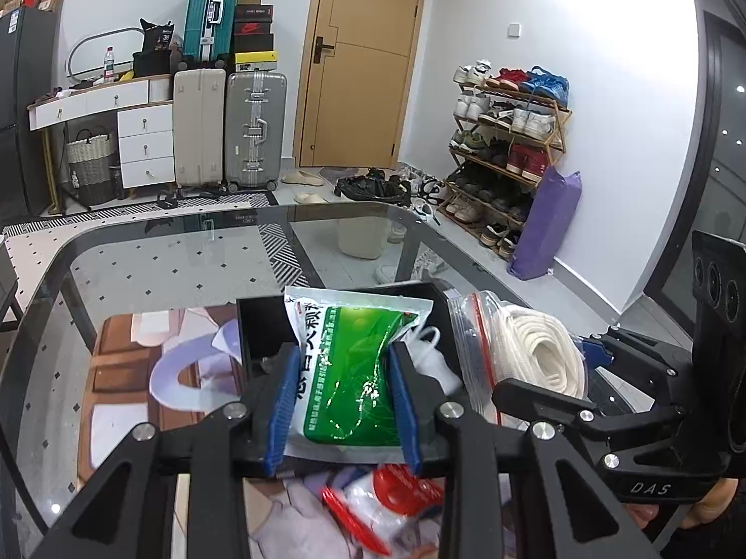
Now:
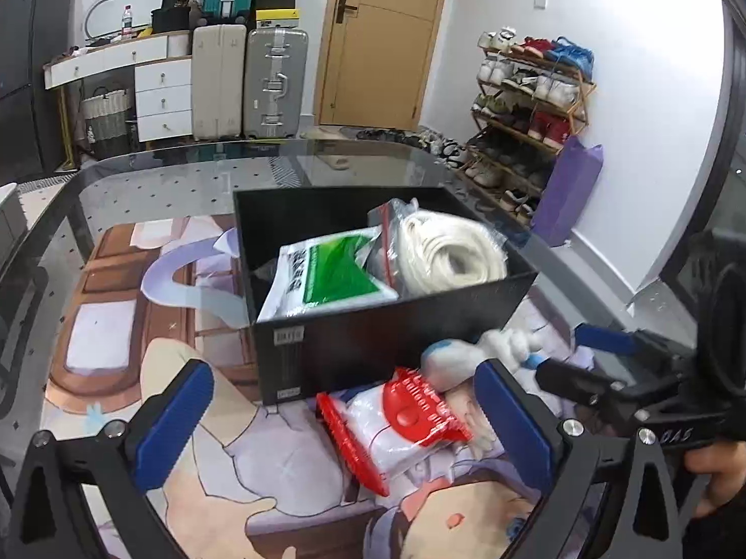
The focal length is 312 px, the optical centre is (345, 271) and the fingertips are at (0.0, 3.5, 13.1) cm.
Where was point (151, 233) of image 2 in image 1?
[149, 327]
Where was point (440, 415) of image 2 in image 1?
[422, 490]
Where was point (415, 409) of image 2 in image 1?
[401, 489]
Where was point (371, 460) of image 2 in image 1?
[373, 535]
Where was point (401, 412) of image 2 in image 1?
[390, 493]
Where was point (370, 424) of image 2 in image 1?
[368, 507]
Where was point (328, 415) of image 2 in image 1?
[333, 505]
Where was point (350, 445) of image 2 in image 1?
[355, 525]
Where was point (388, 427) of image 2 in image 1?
[382, 506]
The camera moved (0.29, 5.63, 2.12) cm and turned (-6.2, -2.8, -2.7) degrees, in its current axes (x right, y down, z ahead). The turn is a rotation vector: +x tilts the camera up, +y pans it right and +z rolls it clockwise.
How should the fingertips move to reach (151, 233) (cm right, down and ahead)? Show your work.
Match in image 1: (149, 327)
Lens distortion: too large to triangulate
Depth ≈ 26.7 cm
Right of the camera ≈ -19.4 cm
Down from the camera ≈ -3.8 cm
Offset = (right, down, depth) - fingertips = (-19.4, -3.8, 26.7) - (0.0, 3.5, 13.1) = (-19.4, -7.3, 13.6) cm
Between the fingers? no
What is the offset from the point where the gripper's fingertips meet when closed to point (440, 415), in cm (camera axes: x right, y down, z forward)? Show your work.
Match in image 1: (422, 490)
Lens distortion: too large to triangulate
Depth ≈ 14.6 cm
Right of the camera ≈ 5.0 cm
Down from the camera ≈ 7.6 cm
Offset = (right, down, depth) - fingertips = (5.0, 7.6, 14.6) - (0.0, 3.5, 13.1) = (5.0, 4.1, 1.5) cm
Between the fingers? no
